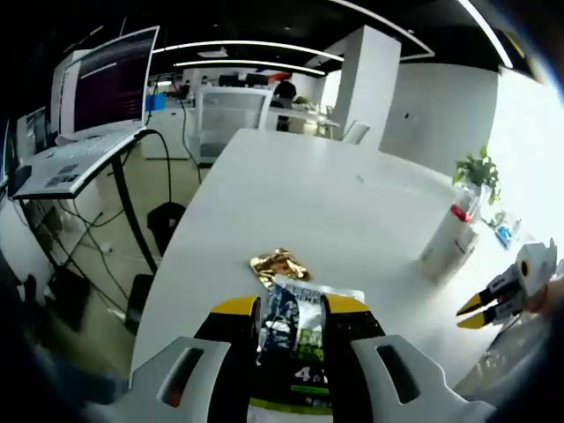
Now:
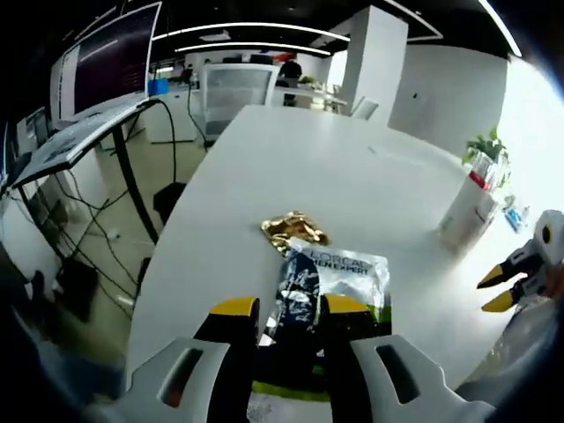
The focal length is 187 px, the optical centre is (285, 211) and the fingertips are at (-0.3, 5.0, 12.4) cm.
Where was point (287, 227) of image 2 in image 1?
[273, 264]
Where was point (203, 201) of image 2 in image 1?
[198, 234]
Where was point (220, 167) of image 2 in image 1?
[214, 201]
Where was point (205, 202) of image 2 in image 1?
[200, 235]
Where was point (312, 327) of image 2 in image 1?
[291, 353]
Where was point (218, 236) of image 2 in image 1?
[211, 271]
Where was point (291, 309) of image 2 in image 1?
[274, 337]
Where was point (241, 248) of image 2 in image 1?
[232, 283]
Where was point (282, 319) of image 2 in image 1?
[266, 345]
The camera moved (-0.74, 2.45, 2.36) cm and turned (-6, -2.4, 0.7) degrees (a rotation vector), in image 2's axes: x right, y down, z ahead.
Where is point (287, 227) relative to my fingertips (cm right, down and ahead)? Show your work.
Match in image 1: (273, 264)
Lens distortion: too large to triangulate
Estimated depth ≈ 21.8 cm
Right of the camera = (x - centre x) · depth / focal length = (287 - 285) · 21.8 / 187 = 0.2 cm
Down from the camera = (y - centre y) · depth / focal length = (227 - 211) · 21.8 / 187 = 1.9 cm
Offset = (right, down, depth) - fingertips = (0.2, 1.9, 21.8) - (-0.3, 5.0, 12.4) = (0.5, -3.1, 9.4) cm
Would the fingertips close on that exact spot? no
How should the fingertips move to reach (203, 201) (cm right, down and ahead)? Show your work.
Match in image 1: (198, 234)
Lens distortion: too large to triangulate
Estimated depth ≈ 23.9 cm
Right of the camera ≈ -11.3 cm
Down from the camera ≈ -1.4 cm
Offset = (right, down, depth) - fingertips = (-11.3, -1.4, 23.9) - (-0.3, 5.0, 12.4) = (-11.0, -6.4, 11.5) cm
Would the fingertips close on that exact spot? no
